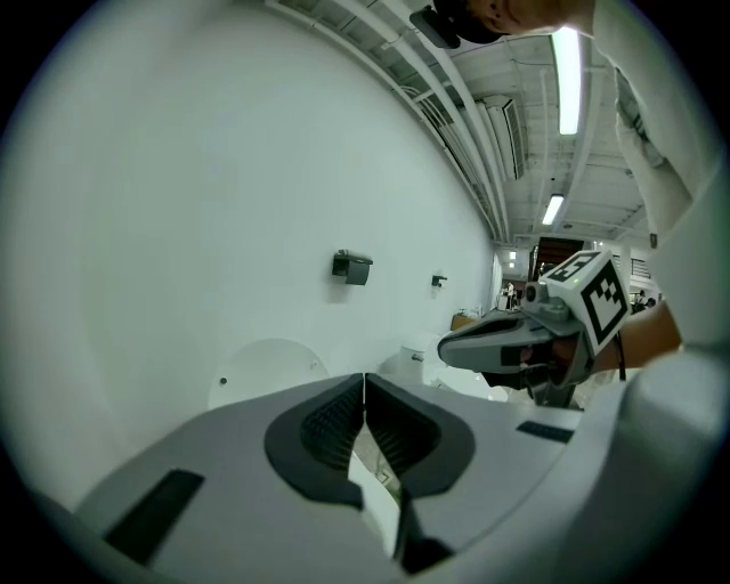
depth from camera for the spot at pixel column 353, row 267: 76.4 cm
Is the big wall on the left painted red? No, it's white.
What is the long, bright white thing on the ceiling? It is a ceiling light.
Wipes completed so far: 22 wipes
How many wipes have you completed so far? I have completed 22 wipes so far.
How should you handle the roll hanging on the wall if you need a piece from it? Pull gently and tear carefully.
